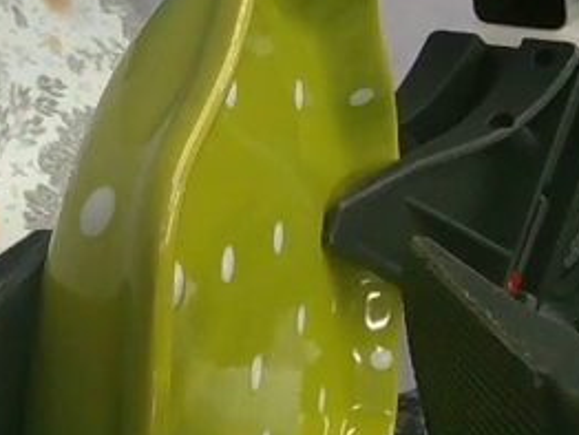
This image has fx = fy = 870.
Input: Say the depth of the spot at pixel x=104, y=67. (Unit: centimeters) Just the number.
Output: 65.6
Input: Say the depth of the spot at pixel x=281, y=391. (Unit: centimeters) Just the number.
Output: 23.1
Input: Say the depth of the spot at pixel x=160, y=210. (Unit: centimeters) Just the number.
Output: 10.7
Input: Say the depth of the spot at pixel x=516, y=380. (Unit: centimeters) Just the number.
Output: 9.5
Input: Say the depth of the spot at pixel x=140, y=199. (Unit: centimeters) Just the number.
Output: 10.9
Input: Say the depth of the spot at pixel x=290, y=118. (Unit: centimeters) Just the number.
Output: 22.2
